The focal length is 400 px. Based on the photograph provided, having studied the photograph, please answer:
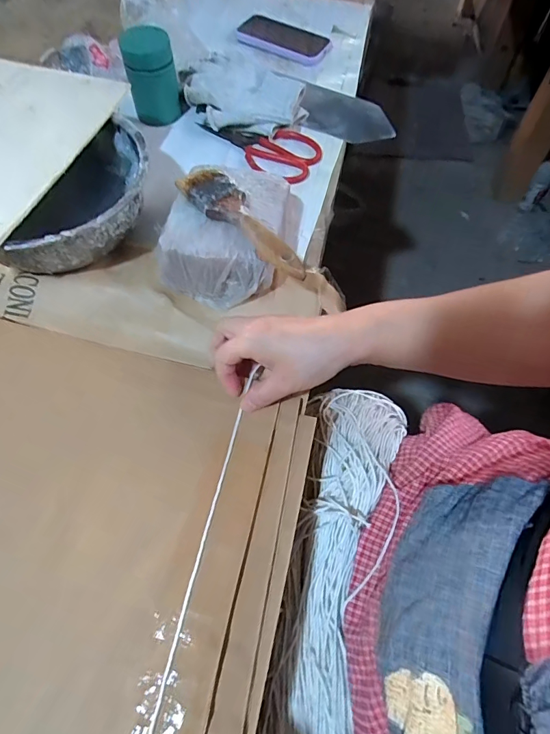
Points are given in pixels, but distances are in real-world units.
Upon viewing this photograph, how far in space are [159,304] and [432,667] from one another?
37.6 cm

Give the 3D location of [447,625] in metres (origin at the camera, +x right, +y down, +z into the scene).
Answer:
(0.111, 0.166, 0.259)

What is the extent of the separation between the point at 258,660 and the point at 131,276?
1.225ft

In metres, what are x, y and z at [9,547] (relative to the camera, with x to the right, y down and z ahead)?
(-0.204, 0.139, 0.309)

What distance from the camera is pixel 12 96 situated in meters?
0.453

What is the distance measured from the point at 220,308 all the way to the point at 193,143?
29.4 centimetres

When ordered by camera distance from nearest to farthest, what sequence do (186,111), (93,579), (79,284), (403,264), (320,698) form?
(93,579) → (320,698) → (79,284) → (186,111) → (403,264)

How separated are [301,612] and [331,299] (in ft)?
1.031

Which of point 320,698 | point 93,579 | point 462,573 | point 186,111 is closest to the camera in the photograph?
point 462,573

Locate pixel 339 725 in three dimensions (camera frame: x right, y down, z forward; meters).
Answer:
(0.054, 0.299, 0.336)

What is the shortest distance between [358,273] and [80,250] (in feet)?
3.685

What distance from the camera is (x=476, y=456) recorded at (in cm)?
38.2

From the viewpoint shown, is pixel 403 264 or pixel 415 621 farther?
pixel 403 264

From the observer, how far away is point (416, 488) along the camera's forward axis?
38.7 centimetres

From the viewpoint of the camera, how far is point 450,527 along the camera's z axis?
30.7 centimetres

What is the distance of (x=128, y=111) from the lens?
0.598m

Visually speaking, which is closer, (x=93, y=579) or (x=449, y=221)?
(x=93, y=579)

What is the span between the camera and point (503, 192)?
1.415 metres

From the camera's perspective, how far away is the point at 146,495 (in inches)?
13.12

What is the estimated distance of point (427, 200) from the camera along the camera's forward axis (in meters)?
1.536

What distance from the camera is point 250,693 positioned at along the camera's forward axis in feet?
0.898

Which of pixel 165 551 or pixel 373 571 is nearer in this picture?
pixel 165 551

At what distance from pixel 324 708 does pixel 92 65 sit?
0.829m
